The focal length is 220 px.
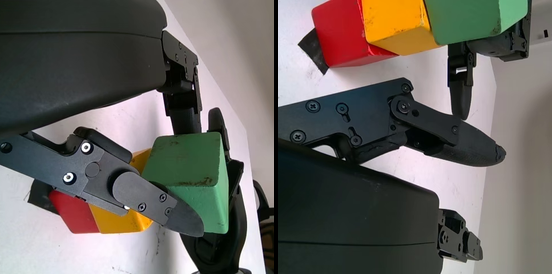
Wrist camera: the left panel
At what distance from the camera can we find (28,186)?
0.596 feet

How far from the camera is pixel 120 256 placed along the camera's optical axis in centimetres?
24.0

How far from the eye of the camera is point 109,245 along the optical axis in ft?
0.760

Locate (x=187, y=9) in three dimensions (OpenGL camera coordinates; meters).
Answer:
(0.113, 0.284, -0.490)

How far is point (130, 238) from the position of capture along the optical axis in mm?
258

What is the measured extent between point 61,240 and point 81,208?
42 mm

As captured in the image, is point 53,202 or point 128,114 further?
point 128,114

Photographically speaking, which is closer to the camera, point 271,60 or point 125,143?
point 125,143

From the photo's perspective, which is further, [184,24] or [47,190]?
[184,24]

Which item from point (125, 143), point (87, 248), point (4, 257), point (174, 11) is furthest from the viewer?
point (174, 11)

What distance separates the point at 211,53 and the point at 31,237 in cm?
55.0

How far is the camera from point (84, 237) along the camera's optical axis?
0.212 metres

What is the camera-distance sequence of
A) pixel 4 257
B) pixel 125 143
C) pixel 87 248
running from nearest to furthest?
pixel 4 257, pixel 87 248, pixel 125 143

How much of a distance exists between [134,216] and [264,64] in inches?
21.57

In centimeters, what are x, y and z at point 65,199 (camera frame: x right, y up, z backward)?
(-5.7, -5.0, -18.1)

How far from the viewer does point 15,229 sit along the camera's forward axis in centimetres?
16.7

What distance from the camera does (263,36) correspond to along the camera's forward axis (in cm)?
47.8

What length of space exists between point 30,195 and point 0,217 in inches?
0.99

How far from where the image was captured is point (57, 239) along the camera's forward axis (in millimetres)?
190

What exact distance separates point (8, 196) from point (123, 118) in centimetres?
16.4

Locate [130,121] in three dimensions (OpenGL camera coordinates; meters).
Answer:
(-0.009, 0.021, -0.306)

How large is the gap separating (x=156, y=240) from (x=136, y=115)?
17.2cm

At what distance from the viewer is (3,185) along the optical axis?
0.551 ft
